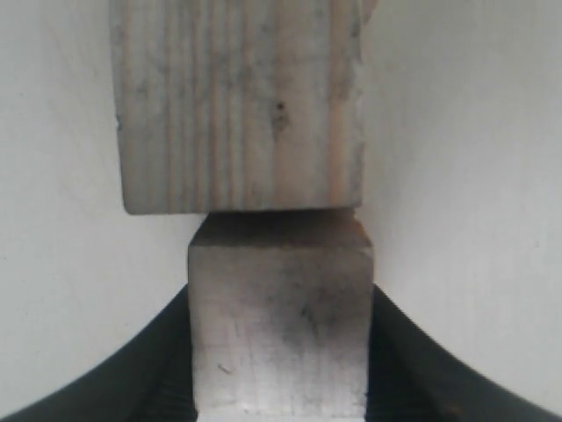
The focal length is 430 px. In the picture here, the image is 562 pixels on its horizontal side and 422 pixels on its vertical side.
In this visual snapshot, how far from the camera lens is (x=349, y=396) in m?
0.075

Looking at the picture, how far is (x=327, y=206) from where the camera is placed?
79mm

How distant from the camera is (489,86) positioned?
12.5 centimetres

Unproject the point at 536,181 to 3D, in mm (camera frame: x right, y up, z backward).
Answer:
(73, 4, -125)

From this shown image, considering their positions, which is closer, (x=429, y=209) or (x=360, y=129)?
(x=360, y=129)

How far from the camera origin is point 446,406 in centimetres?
6.3

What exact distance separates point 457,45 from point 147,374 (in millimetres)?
115

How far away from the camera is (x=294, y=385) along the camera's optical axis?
83mm

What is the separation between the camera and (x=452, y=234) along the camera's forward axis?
12.7 cm

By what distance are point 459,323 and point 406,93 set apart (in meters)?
0.069

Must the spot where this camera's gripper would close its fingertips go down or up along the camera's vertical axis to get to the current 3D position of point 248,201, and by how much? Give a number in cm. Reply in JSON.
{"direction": "up", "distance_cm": 3.0}

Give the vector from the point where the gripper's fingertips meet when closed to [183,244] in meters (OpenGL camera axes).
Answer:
(-0.029, 0.016, -0.015)

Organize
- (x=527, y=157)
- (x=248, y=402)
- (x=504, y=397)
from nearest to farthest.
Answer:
(x=504, y=397) → (x=248, y=402) → (x=527, y=157)

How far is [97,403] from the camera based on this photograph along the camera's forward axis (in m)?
0.062

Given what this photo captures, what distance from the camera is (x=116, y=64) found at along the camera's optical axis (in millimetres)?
80

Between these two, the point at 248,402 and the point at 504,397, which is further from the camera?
the point at 248,402

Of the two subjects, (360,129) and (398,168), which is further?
(398,168)

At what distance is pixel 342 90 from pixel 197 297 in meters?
0.047

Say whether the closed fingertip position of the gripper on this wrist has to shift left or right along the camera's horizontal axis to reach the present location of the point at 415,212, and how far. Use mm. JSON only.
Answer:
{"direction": "right", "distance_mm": 41}

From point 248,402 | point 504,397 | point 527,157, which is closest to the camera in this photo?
point 504,397

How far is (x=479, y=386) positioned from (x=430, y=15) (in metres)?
0.101

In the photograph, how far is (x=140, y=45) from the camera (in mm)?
80

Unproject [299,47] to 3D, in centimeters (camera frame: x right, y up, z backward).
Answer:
(0.4, 2.6, -7.8)

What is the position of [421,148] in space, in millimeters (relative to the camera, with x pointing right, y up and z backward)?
(42, 13, -127)

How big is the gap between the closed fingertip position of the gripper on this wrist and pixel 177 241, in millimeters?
39

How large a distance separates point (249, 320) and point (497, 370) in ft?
0.289

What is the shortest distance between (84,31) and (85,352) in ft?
0.331
